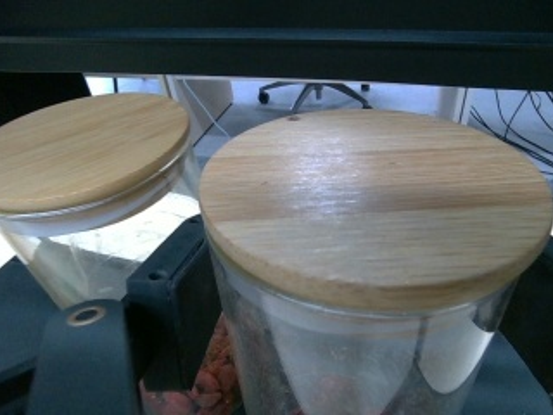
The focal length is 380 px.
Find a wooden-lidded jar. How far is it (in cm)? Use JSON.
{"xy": [80, 177], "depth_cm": 10.4}
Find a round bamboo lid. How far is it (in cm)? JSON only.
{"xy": [377, 210], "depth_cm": 6.0}
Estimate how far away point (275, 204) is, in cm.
6.2
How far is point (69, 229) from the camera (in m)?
0.105
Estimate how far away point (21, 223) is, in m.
0.102
